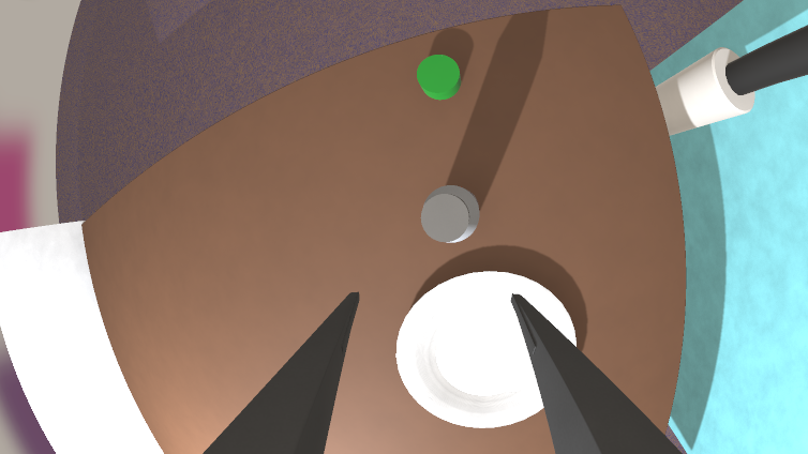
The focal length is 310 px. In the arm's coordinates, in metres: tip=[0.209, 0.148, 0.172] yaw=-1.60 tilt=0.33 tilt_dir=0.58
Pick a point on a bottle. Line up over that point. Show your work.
Bottle: at (450, 214)
Spot straight below the gripper: (461, 238)
Gap right in the picture ≈ 0.000 m
Gap up in the picture ≈ 0.034 m
Picture right, in the arm's axes = (cos(yaw), sin(yaw)) = (cos(-1.60), sin(-1.60)) = (-0.029, -1.000)
Picture up, in the arm's axes = (-sin(yaw), cos(yaw)) = (1.000, -0.029)
Move = gap right × picture right + gap up × picture up = 0.000 × (-0.029, -1.000) + 0.034 × (1.000, -0.029) = (0.034, -0.001) m
Target = tip + move = (0.209, 0.148) + (0.034, -0.001) = (0.243, 0.147) m
Length of the move = √(0.034² + (-0.001)²) = 0.034 m
Lined up before the move (within 0.02 m)? 0.034 ≥ 0.02, so no
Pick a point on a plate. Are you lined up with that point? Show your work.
Plate: at (475, 349)
Spot straight below the gripper: (461, 238)
Gap right in the picture ≈ 0.024 m
Gap up in the picture ≈ -0.126 m
Picture right, in the arm's axes = (cos(yaw), sin(yaw)) = (cos(-1.60), sin(-1.60)) = (-0.029, -1.000)
Picture up, in the arm's axes = (-sin(yaw), cos(yaw)) = (1.000, -0.029)
Move = gap right × picture right + gap up × picture up = 0.024 × (-0.029, -1.000) + (-0.126) × (1.000, -0.029) = (-0.127, -0.020) m
Target = tip + move = (0.209, 0.148) + (-0.127, -0.020) = (0.082, 0.128) m
Length of the move = √((-0.127)² + (-0.020)²) = 0.129 m
Lined up (within 0.02 m)? 0.129 ≥ 0.02, so no
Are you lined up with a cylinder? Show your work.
Cylinder: at (438, 76)
Spot straight below the gripper: (461, 238)
Gap right in the picture ≈ -0.022 m
Gap up in the picture ≈ 0.167 m
Picture right, in the arm's axes = (cos(yaw), sin(yaw)) = (cos(-1.60), sin(-1.60)) = (-0.029, -1.000)
Picture up, in the arm's axes = (-sin(yaw), cos(yaw)) = (1.000, -0.029)
Move = gap right × picture right + gap up × picture up = -0.022 × (-0.029, -1.000) + 0.167 × (1.000, -0.029) = (0.168, 0.017) m
Target = tip + move = (0.209, 0.148) + (0.168, 0.017) = (0.377, 0.165) m
Length of the move = √(0.168² + 0.017²) = 0.169 m
Lined up (within 0.02 m)? 0.169 ≥ 0.02, so no
